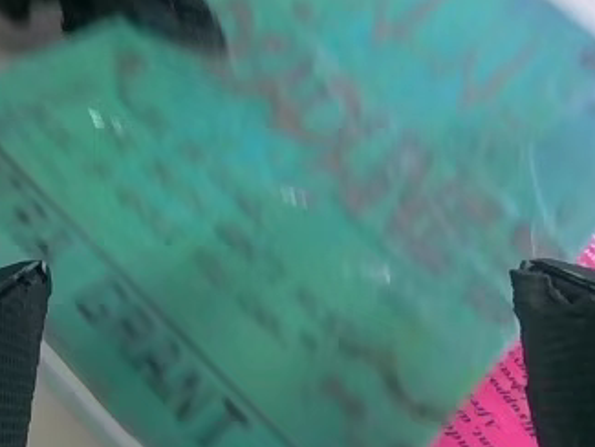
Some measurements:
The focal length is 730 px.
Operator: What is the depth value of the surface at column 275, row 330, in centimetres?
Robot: 21.4
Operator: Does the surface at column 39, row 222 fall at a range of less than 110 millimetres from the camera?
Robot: No
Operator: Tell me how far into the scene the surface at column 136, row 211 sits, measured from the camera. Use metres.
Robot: 0.221
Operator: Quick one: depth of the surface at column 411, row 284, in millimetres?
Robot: 237
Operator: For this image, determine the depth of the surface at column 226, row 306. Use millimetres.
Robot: 213
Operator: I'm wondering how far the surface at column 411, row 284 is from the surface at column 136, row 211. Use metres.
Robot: 0.090
